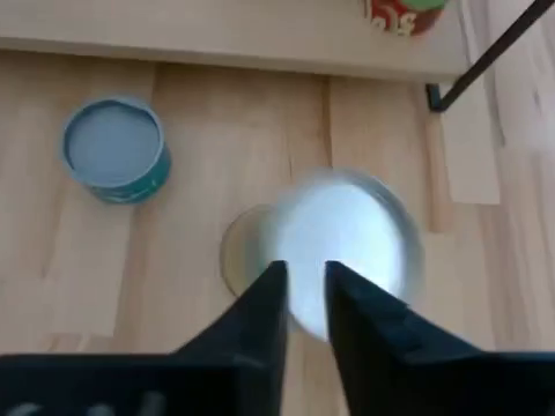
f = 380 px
The camera sees pixel 80,124 at a depth of 241mm.
From the camera's viewpoint, the farther of pixel 320,88 and pixel 202,34 is pixel 320,88.
Relative to the camera, pixel 458,28 sits at a depth of 278mm.
From where the picture was taken, pixel 365,22 is about 271mm away.
Pixel 89,237 sits 247mm from the camera.
The depth of pixel 230,114 is 287mm.
The actual distance between pixel 365,22 and pixel 202,34 is close to 117mm.
